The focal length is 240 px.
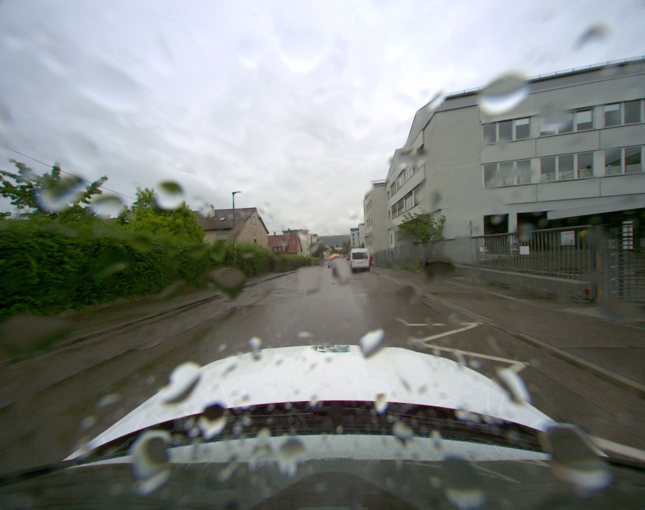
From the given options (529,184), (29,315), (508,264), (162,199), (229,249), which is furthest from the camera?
(529,184)

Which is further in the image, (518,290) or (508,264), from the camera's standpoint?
(508,264)

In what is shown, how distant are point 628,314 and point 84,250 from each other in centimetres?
1360

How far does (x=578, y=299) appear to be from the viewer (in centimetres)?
708

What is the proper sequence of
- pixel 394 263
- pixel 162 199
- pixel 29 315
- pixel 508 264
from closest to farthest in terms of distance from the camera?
1. pixel 29 315
2. pixel 508 264
3. pixel 162 199
4. pixel 394 263

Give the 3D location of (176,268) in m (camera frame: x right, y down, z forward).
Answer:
(-6.61, 0.64, 10.58)

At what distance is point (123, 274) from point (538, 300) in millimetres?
13336

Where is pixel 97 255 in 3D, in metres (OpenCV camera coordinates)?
(-7.04, 0.06, 7.41)

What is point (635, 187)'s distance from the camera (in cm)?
1679

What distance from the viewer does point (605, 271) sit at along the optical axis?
19.6 feet

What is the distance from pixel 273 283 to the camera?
15.4 metres

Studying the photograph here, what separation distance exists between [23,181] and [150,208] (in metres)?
4.57

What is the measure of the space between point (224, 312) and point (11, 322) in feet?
14.7

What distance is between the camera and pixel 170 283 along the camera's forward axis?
991 centimetres

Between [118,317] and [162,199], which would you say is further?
[162,199]

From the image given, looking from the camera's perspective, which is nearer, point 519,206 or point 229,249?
point 229,249

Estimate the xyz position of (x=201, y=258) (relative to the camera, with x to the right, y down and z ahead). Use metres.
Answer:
(-6.63, 0.24, 12.71)

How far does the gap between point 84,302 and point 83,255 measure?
4.97 ft

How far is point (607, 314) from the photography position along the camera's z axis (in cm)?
540

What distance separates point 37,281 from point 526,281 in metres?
14.5

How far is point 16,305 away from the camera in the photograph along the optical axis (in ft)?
18.3

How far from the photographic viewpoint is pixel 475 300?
294 inches

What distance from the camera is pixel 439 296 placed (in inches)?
327
